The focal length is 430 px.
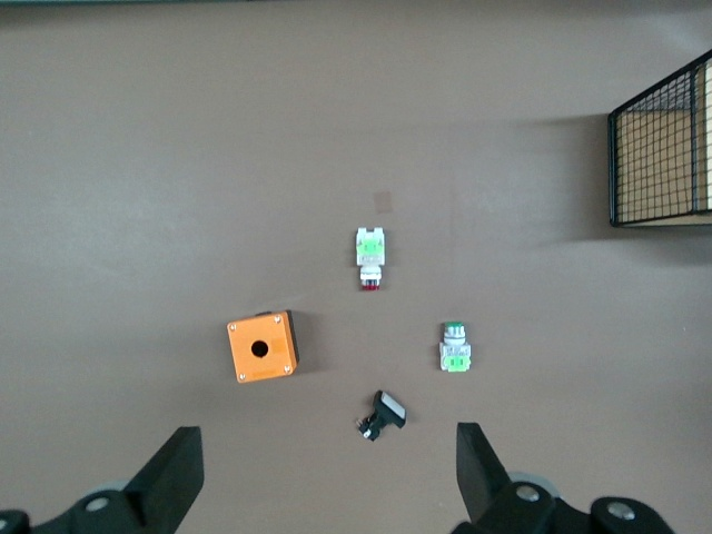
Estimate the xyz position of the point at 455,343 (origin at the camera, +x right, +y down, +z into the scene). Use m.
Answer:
(0.128, 0.095, 0.574)

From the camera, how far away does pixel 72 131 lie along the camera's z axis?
0.598 meters

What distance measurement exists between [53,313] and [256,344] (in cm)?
30.9

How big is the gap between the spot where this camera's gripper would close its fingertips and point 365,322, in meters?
0.437

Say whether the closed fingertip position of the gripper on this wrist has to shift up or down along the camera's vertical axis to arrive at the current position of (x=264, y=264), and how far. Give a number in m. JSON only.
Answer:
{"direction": "up", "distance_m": 0.073}

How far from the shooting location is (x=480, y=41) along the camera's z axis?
23.18 inches

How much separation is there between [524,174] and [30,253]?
701mm

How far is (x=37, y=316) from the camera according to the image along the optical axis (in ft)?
1.985

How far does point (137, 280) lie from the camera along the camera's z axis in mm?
603

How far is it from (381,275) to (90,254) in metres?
0.409

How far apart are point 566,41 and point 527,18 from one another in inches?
2.46

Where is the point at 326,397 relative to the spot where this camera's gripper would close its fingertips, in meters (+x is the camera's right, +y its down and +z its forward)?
(-0.036, 0.114, 0.440)

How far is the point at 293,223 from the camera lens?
599mm

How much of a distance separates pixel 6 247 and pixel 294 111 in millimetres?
449

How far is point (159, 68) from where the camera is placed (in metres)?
0.595

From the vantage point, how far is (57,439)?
610 mm

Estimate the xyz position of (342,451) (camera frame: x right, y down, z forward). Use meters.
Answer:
(-0.024, 0.253, 0.606)

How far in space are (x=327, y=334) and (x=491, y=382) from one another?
0.238 m

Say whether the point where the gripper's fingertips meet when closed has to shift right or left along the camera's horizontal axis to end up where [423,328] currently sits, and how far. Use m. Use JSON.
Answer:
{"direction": "right", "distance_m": 0.099}

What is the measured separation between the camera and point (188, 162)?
59.8 cm

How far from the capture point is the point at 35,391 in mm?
608

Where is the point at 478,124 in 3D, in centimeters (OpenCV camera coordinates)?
(16.5, -20.4, 59.2)
